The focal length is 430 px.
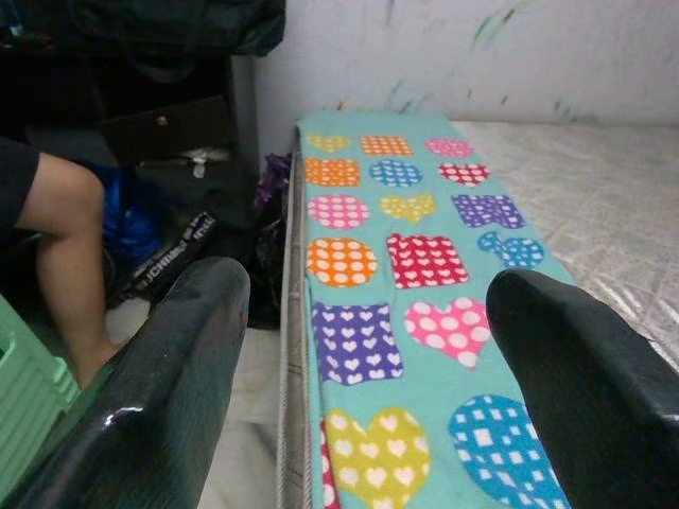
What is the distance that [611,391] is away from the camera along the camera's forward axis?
0.061 m

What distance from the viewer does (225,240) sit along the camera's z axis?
111.8cm

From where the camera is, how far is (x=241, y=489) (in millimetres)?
823

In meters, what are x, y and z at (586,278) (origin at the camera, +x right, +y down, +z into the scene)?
(0.424, 0.049, 0.741)

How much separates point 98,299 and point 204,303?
37.09 inches

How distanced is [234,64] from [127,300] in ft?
2.360

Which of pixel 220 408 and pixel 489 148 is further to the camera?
pixel 489 148

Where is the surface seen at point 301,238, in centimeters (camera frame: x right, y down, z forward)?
(-7.3, -2.3, 79.9)

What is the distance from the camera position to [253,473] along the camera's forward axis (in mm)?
846

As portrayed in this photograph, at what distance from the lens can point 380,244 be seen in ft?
2.561

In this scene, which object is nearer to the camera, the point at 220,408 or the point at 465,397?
the point at 220,408

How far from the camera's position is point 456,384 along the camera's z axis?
1.744ft

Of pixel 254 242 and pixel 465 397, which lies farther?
pixel 254 242

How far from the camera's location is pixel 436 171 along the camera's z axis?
41.53 inches

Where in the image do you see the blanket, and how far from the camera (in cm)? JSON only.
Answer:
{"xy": [394, 255], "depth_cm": 75.8}

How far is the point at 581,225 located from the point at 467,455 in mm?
633

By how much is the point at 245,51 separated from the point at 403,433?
31.94 inches

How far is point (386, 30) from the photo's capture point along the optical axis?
127.5 centimetres
